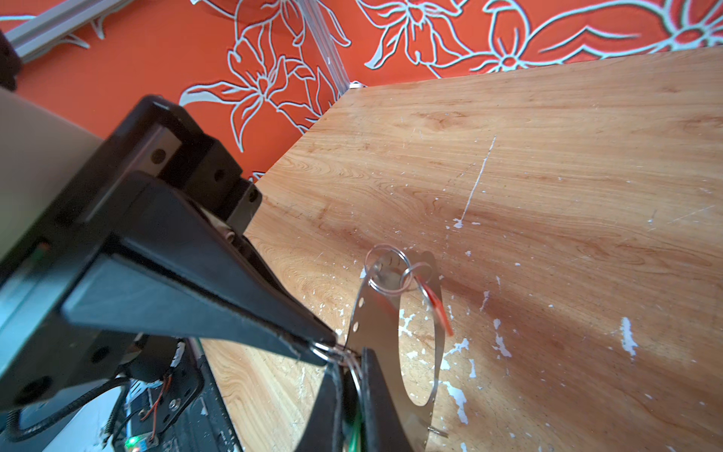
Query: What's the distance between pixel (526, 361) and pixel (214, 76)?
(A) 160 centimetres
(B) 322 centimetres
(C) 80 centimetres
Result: C
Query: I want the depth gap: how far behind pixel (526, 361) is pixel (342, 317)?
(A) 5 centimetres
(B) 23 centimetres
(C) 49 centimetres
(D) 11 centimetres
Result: D
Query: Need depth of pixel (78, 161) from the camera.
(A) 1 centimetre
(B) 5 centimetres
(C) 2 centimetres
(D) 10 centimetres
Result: D
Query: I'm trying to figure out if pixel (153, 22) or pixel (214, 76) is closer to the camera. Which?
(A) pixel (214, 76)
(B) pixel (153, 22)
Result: B
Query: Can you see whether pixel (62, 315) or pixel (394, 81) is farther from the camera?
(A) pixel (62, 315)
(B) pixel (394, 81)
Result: B
